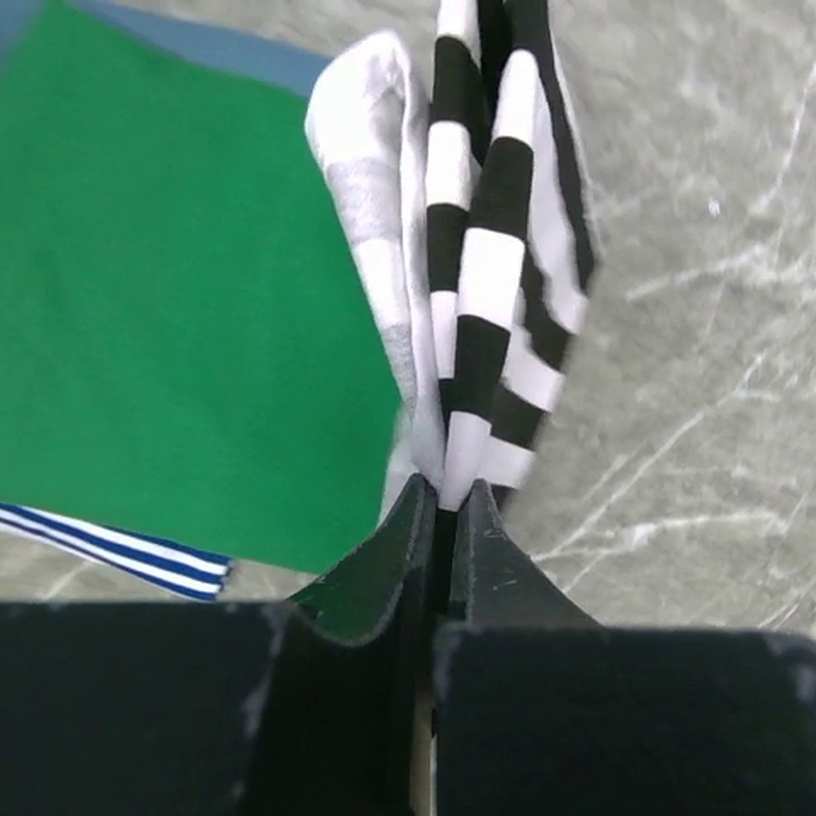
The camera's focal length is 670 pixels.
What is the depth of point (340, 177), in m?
0.170
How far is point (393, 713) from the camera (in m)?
0.056
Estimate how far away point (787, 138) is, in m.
0.351
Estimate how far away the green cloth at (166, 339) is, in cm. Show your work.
Physical size ~ 18.2 cm
Edges: (123, 527), (227, 76)
Size in pixels = sqrt((227 - 123)**2 + (527 - 76)**2) = 463 px
Depth = focal length * physical size / size in pixels = 670 * 18.2 / 463 = 26.3 cm
